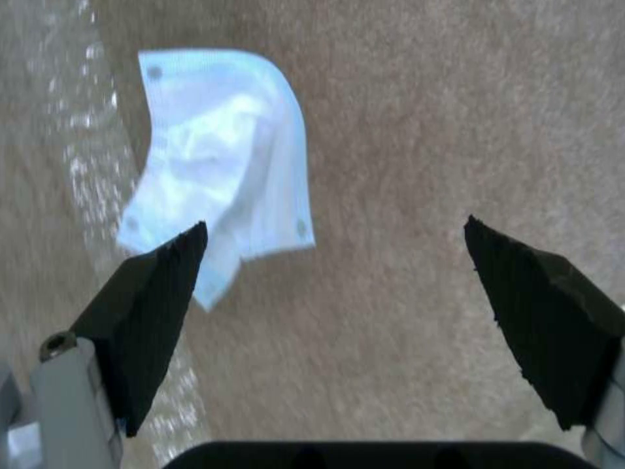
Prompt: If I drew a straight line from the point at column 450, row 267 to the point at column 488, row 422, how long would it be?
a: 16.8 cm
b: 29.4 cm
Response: a: 16.8 cm

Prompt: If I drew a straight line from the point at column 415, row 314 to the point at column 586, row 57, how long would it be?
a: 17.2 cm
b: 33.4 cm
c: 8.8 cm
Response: b: 33.4 cm

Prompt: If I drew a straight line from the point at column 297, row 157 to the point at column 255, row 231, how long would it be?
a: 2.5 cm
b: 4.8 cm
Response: b: 4.8 cm

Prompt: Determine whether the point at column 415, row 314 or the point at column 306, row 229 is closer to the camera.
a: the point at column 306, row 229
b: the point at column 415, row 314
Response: a: the point at column 306, row 229

